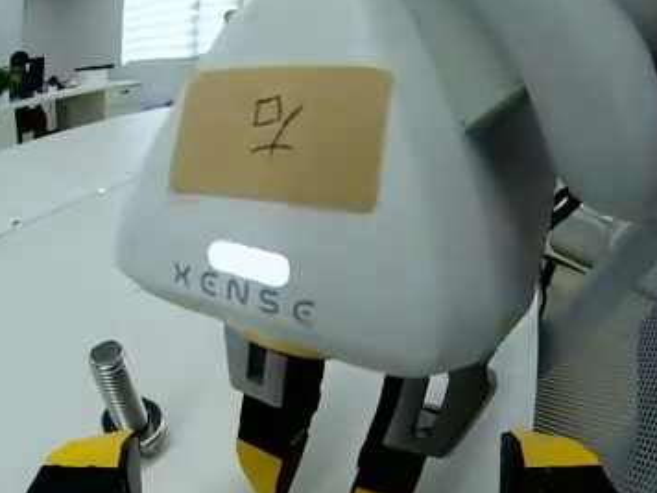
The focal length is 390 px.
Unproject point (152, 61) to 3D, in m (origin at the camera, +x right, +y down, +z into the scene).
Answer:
(-1.811, -1.965, 3.470)

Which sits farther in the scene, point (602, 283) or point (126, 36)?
point (126, 36)

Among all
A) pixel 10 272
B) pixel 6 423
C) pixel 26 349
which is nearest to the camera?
pixel 6 423

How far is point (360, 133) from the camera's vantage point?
0.120ft

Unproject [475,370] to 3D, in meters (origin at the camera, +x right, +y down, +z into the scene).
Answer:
(0.042, 0.035, 0.102)

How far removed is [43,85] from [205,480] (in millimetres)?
3873

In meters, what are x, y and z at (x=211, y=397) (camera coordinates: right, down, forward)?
(-0.071, 0.092, 0.217)

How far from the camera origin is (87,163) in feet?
2.106

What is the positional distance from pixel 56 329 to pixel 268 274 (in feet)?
0.970

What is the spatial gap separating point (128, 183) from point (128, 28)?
4257 millimetres

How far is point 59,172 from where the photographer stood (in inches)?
23.27

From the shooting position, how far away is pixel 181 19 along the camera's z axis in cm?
321.9

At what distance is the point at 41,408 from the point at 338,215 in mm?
251

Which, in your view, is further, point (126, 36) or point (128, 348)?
point (126, 36)

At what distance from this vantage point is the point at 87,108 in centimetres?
276.8

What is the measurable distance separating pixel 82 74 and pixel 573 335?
391.2 centimetres

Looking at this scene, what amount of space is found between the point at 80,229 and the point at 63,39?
18.556 feet

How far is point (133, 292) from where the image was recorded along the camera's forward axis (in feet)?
0.988

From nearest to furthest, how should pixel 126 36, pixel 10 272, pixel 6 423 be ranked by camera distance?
pixel 6 423
pixel 10 272
pixel 126 36

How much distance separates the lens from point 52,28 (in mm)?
3762

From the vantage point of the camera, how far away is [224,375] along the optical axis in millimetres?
236

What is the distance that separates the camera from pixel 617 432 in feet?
0.622

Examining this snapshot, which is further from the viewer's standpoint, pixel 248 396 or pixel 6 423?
pixel 6 423
